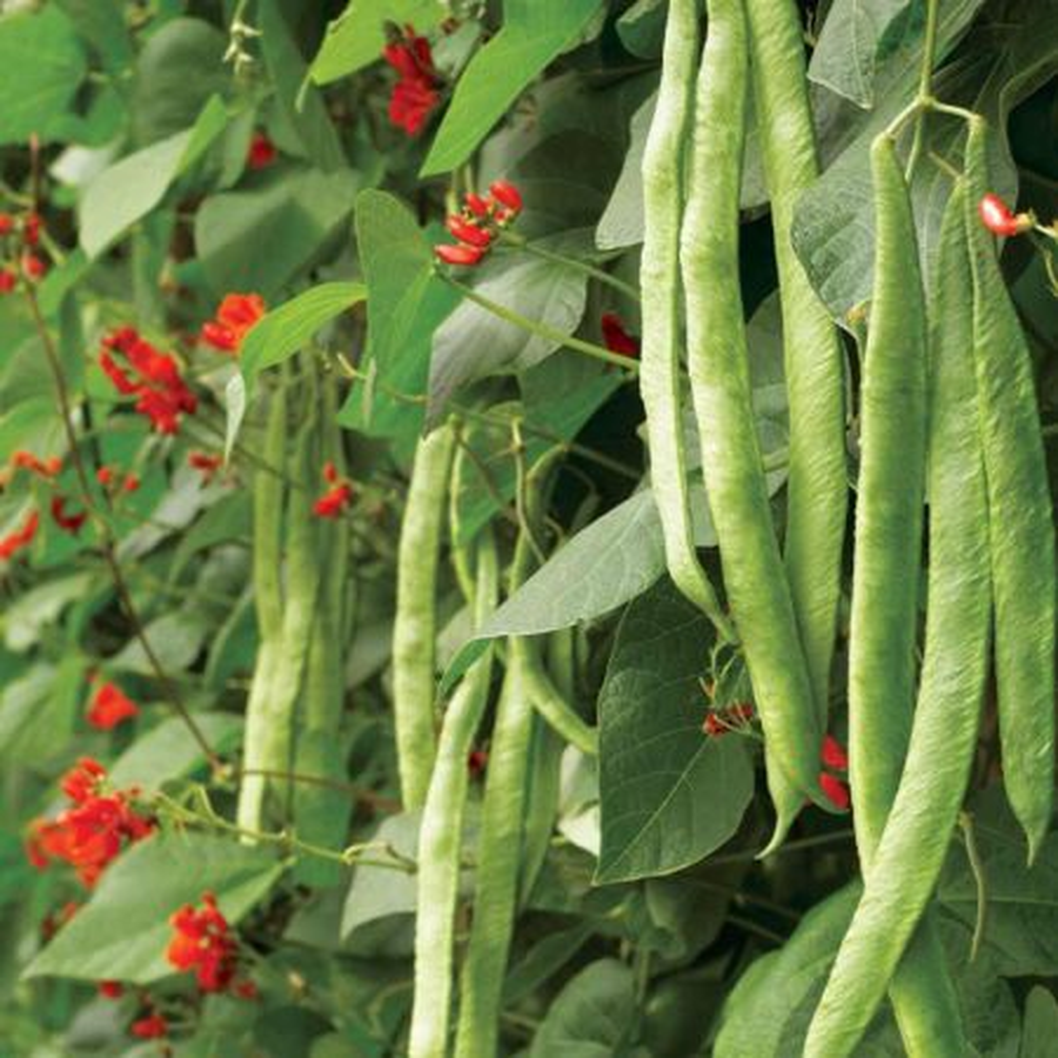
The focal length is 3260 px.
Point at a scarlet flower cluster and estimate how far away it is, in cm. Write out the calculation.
Location: (88, 826)
Edge pixels: (43, 868), (118, 791)
Apparent size = √((118 - 43)² + (868 - 791)²) = 107 px
True size ≈ 4.9 cm
Distance = focal length × true size / apparent size = 3260 × 4.9 / 107 = 149.3 cm
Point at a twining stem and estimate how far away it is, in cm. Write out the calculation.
Location: (109, 532)
Edge pixels: (24, 288), (212, 767)
Apparent size = √((212 - 24)² + (767 - 288)²) = 515 px
True size ≈ 27.7 cm
Distance = focal length × true size / apparent size = 3260 × 27.7 / 515 = 175.3 cm
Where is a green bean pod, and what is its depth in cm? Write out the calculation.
Location: (266, 603)
Edge pixels: (252, 828), (280, 382)
Apparent size = √((280 - 252)² + (828 - 382)²) = 447 px
True size ≈ 22.0 cm
Distance = focal length × true size / apparent size = 3260 × 22.0 / 447 = 160.4 cm
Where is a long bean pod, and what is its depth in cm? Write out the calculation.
Location: (417, 617)
Edge pixels: (407, 805), (431, 433)
Apparent size = √((431 - 407)² + (805 - 433)²) = 373 px
True size ≈ 16.2 cm
Distance = focal length × true size / apparent size = 3260 × 16.2 / 373 = 141.6 cm
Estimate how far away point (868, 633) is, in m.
1.063
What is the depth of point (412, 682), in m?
1.418
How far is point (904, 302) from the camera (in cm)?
105.4
